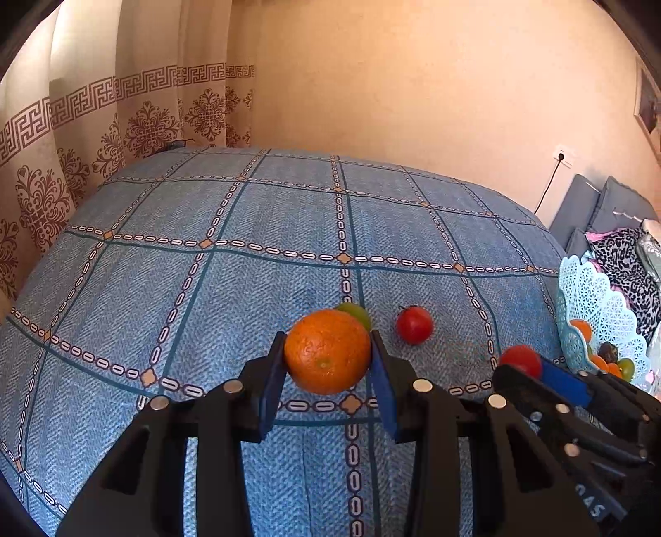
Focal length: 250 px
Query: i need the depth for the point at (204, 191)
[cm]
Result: Approx. 27 centimeters.
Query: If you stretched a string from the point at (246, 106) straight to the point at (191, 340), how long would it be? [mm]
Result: Approx. 953 millimeters.
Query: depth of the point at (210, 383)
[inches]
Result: Approx. 5 inches.
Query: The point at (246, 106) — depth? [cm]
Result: Approx. 78 centimeters.
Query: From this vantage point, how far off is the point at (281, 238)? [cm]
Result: Approx. 23 centimeters.
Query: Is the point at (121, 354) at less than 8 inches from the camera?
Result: Yes.
